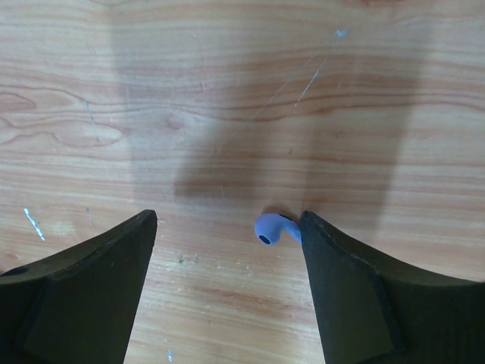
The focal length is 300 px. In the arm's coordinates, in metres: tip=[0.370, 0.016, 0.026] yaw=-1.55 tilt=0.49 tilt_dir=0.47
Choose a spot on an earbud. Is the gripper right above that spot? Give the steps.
Earbud: at (270, 225)
Where the gripper would land: (232, 208)
Offset right in the picture ~ 0.022 m
Offset up in the picture ~ 0.000 m
Picture right, in the arm's axes = (cos(yaw), sin(yaw)) = (cos(-1.55), sin(-1.55)) = (0.021, -1.000)
Picture up, in the arm's axes = (-sin(yaw), cos(yaw)) = (1.000, 0.021)
Move = offset right * picture right + offset up * picture up = 0.022 * (0.021, -1.000) + 0.000 * (1.000, 0.021) = (0.000, -0.022) m
New position = tip + move = (0.370, 0.016) + (0.000, -0.022) = (0.370, -0.006) m
Length of the move = sqrt(0.000**2 + (-0.022)**2) = 0.022 m
Lined up (within 0.02 m)? 0.022 >= 0.02, so no
